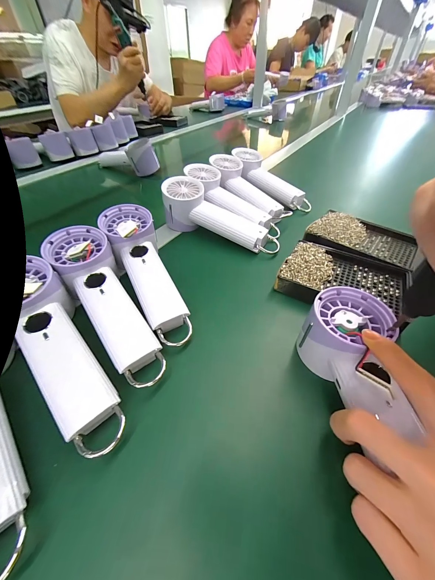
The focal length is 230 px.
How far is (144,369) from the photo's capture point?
0.215 metres

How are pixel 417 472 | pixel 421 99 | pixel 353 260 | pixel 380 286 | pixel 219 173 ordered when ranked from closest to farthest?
pixel 417 472
pixel 380 286
pixel 353 260
pixel 219 173
pixel 421 99

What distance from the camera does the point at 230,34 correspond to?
151.7 cm

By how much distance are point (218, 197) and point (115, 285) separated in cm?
22.7

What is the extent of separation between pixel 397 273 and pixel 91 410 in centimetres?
34.6

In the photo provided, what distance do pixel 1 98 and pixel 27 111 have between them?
129 millimetres

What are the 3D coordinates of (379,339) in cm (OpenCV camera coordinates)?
(11.1, 3.4, 15.9)

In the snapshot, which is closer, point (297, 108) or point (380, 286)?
point (380, 286)

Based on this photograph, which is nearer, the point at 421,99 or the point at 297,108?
the point at 421,99

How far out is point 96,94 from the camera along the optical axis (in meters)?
0.922

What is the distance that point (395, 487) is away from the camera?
114 mm

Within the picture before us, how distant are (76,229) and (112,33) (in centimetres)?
113.8

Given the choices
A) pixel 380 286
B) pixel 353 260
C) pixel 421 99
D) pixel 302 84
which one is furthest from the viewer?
pixel 302 84

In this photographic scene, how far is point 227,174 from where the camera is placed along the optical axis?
0.411m

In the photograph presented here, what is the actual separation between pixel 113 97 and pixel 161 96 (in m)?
0.210

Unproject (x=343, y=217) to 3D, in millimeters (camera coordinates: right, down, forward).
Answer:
(189, -109, 347)

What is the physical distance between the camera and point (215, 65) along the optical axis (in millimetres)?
1524

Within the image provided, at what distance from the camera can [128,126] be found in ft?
2.504

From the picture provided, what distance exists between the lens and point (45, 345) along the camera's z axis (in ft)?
0.623

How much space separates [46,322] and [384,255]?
0.395 metres

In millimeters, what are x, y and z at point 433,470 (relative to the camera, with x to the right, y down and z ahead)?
(100, 83, 107)

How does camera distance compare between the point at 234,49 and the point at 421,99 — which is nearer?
the point at 421,99

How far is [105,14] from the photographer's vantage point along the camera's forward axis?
2.715 ft
